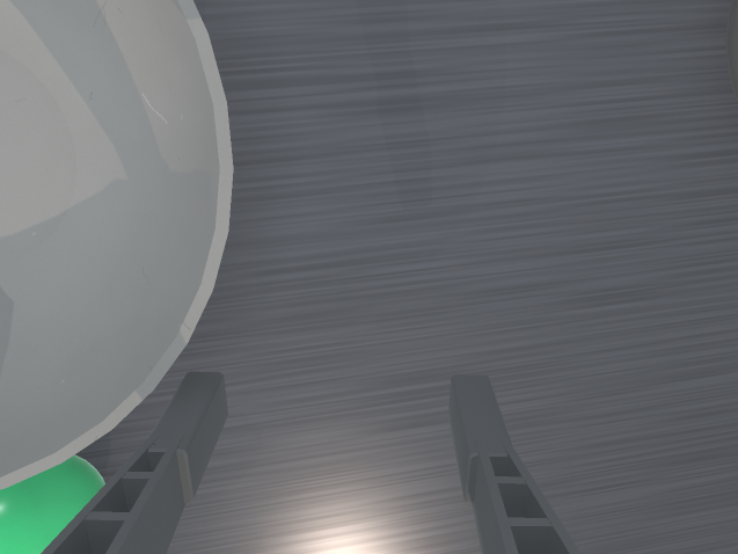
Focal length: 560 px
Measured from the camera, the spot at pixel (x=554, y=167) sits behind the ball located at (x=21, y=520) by 41 mm.
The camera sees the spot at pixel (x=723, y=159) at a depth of 199 mm.
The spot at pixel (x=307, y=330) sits 189 mm from the camera.
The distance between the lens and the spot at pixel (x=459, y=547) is 215 mm.
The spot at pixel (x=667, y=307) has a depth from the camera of 208 mm.
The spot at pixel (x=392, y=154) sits 182 mm from the camera.
